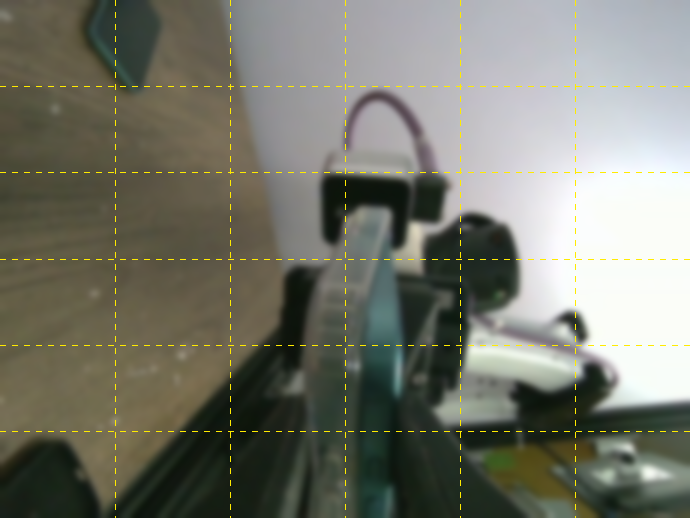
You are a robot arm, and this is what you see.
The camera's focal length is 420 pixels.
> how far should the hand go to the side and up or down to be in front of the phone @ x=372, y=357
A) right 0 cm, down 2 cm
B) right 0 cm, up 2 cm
B) right 0 cm, up 2 cm
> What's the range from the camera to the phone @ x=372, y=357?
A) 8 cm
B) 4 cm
A) 8 cm
